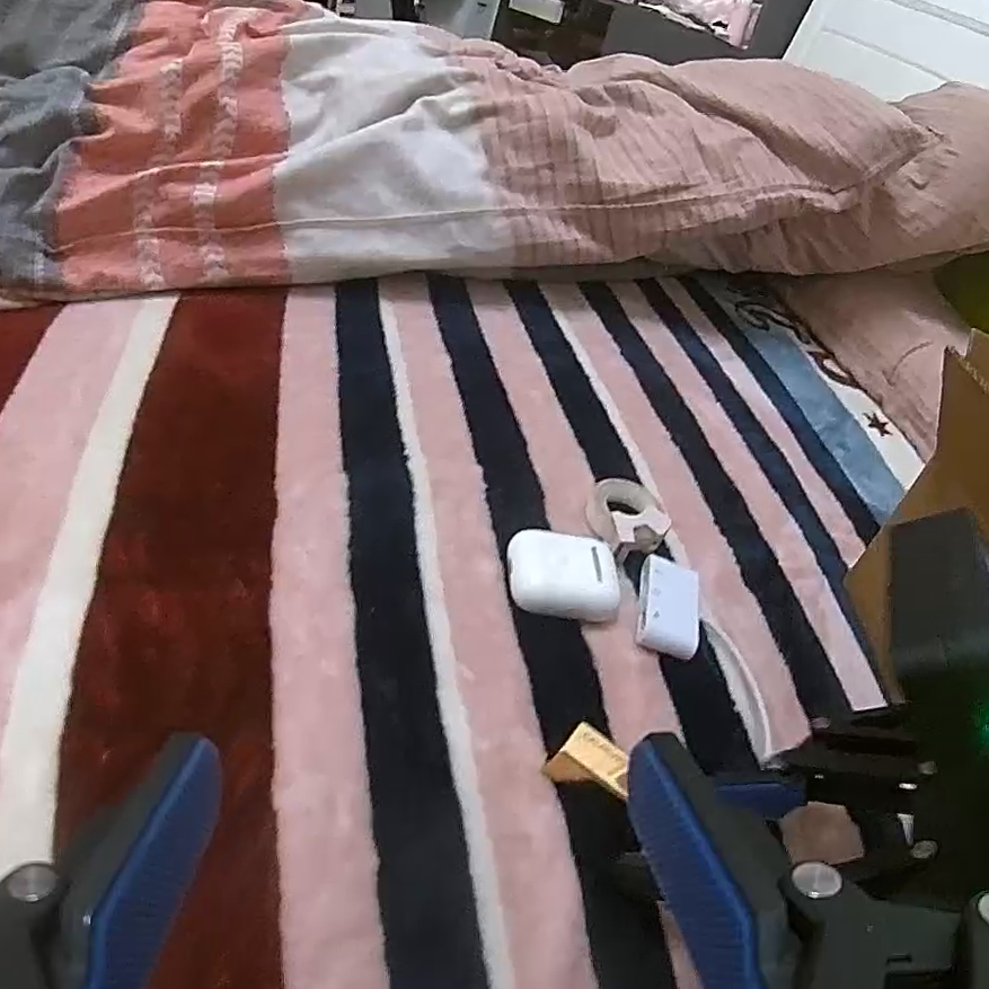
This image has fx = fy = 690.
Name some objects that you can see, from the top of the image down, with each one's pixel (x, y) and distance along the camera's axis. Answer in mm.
1. white power adapter: [576, 577]; 299 mm
2. white power adapter: [669, 621]; 295 mm
3. small tan box: [586, 753]; 238 mm

